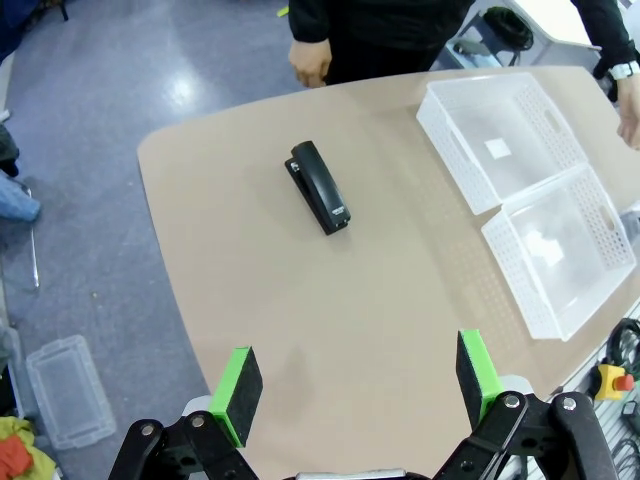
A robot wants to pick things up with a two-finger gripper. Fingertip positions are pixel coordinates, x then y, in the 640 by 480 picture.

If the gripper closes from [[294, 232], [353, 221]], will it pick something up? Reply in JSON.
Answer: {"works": false, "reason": "off_balance"}

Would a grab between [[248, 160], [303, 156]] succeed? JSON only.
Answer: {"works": false, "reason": "finger_hits_object"}

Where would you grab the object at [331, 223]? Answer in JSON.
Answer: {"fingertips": [[288, 192], [347, 185]]}

